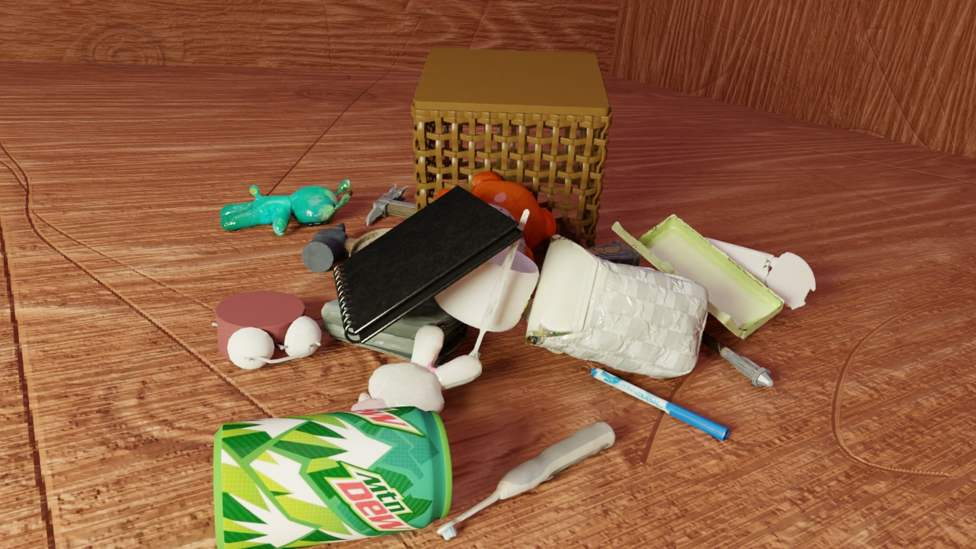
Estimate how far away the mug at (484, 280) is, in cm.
70.4
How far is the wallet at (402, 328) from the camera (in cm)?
71.4
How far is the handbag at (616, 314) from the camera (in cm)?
71.2
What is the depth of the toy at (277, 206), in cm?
101.2
